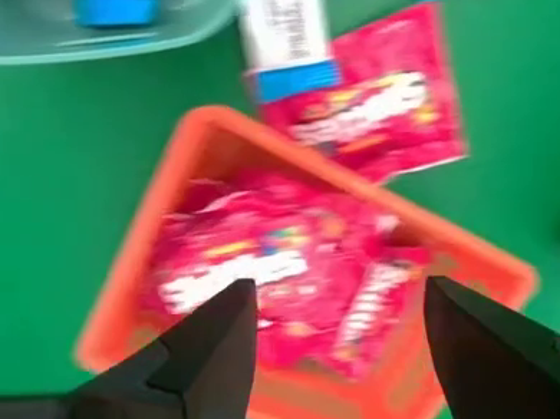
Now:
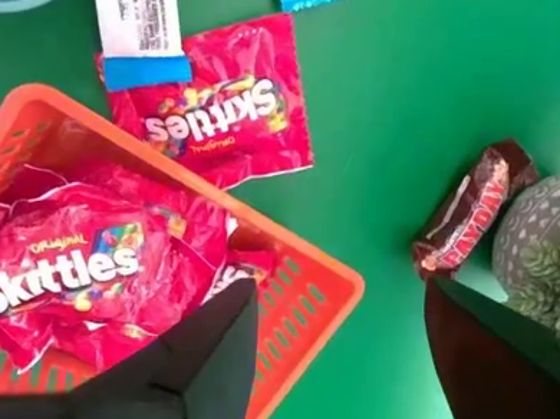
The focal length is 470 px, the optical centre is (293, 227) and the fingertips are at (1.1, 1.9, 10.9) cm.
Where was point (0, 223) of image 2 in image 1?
[180, 233]
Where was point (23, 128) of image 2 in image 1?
[197, 146]
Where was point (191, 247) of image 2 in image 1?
[346, 246]
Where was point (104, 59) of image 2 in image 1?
[256, 74]
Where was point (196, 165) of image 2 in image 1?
[346, 166]
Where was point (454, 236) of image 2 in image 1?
out of view
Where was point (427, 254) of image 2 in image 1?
out of view
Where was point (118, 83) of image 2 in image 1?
[270, 95]
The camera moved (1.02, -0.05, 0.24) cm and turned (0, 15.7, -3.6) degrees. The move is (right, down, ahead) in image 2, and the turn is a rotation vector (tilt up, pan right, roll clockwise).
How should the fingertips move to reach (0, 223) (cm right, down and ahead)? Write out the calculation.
In image 1: (180, 233)
Lens distortion: small, but the parallax is too slight for a reliable depth
Depth by eye ≈ 16.5 cm
Right of the camera = (x - centre x) · depth / focal length = (0 - 293) · 16.5 / 470 = -10.3 cm
Down from the camera = (y - centre y) · depth / focal length = (223 - 227) · 16.5 / 470 = -0.1 cm
Offset = (right, down, depth) - fingertips = (-10.3, -0.1, 16.5) - (1.1, 1.9, 10.9) = (-11.4, -2.0, 5.6) cm
Would closing now pinch that exact spot? no
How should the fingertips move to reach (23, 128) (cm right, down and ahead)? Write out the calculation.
In image 1: (197, 146)
Lens distortion: small
Corrected for the turn = (197, 146) rotated by (0, -15.7, 3.6) degrees = (57, 127)
Disparity in x = 57 - 23 = 34 px
Pixels from centre = 57 - 293 = -236 px
Depth = (focal length · move right - pixels from centre · move ahead) / disparity = (470 · 1.02 - (-236) · 0.24) / 34 = (479.4 - (-56.64)) / 34 = 536.04 / 34 = 15.8 cm
Right of the camera = (x - centre x) · depth / focal length = (23 - 293) · 15.8 / 470 = -9.1 cm
Down from the camera = (y - centre y) · depth / focal length = (128 - 227) · 15.8 / 470 = -3.3 cm
Offset = (right, down, depth) - fingertips = (-9.1, -3.3, 15.8) - (1.1, 1.9, 10.9) = (-10.2, -5.2, 4.9) cm
Would closing now pinch that exact spot? no
